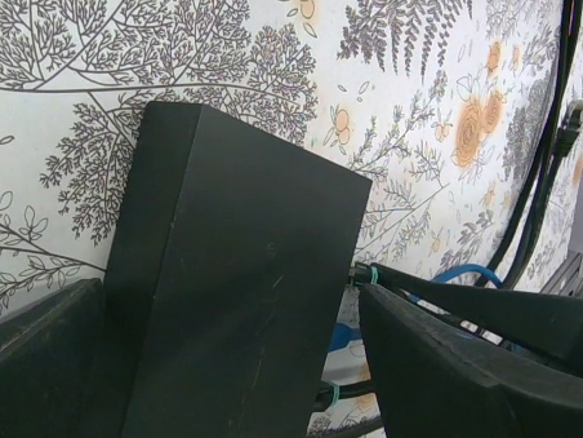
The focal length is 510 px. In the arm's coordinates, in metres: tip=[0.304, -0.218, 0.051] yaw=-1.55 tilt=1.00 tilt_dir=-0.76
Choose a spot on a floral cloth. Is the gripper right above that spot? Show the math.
Floral cloth: at (5, 47)
Going straight down, the gripper lands at: (215, 288)
Error right in the image ≈ -0.046 m
Error up in the image ≈ 0.067 m
Image right, in the arm's axes = (cos(yaw), sin(yaw)) = (cos(-1.55), sin(-1.55)) = (0.021, -1.000)
Image up, in the arm's axes = (-sin(yaw), cos(yaw)) = (1.000, 0.021)
Move = error right × image right + error up × image up = -0.046 × (0.021, -1.000) + 0.067 × (1.000, 0.021) = (0.066, 0.047) m
New position = tip + move = (0.304, -0.218) + (0.066, 0.047) = (0.370, -0.171) m
Length of the move = √(0.066² + 0.047²) = 0.081 m
Lined up (within 0.02 m)? 0.081 ≥ 0.02, so no
